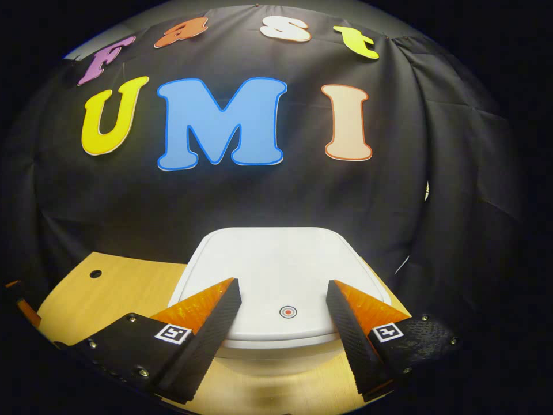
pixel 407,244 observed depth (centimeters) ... 59.4
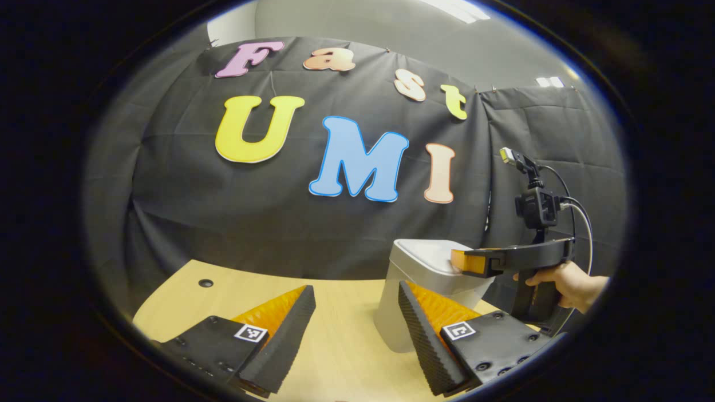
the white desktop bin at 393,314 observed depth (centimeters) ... 34.0
